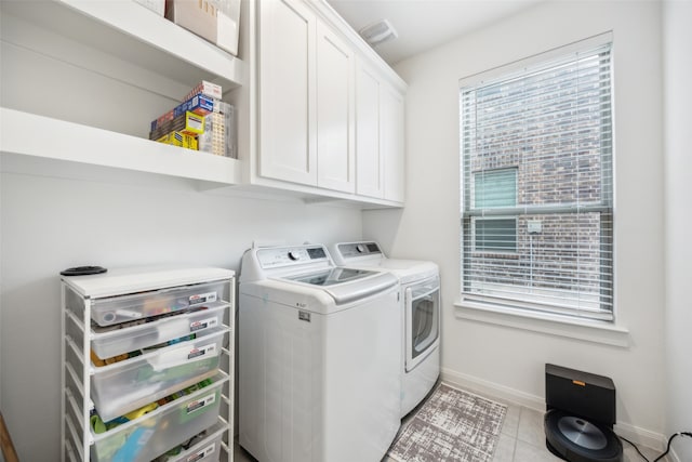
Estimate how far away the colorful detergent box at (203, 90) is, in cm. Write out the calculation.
Opposite edges: (183, 97), (222, 96)
True size ≈ 16.2 cm
Size in the image = √((222 − 183)² + (97 − 96)²) = 39 px
Focal length ≈ 270 px
Distance = focal length × true size / size in the image = 270 × 16.2 / 39 = 112.2 cm
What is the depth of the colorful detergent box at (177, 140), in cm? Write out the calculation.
Opposite edges: (156, 139), (198, 148)
True size ≈ 18.0 cm
Size in the image = √((198 − 156)² + (148 − 139)²) = 43 px
Distance = focal length × true size / size in the image = 270 × 18.0 / 43 = 113.0 cm
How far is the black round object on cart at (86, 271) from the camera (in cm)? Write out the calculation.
Opposite edges: (59, 273), (107, 269)
True size ≈ 18.6 cm
Size in the image = √((107 − 59)² + (273 − 269)²) = 48 px
Distance = focal length × true size / size in the image = 270 × 18.6 / 48 = 104.6 cm
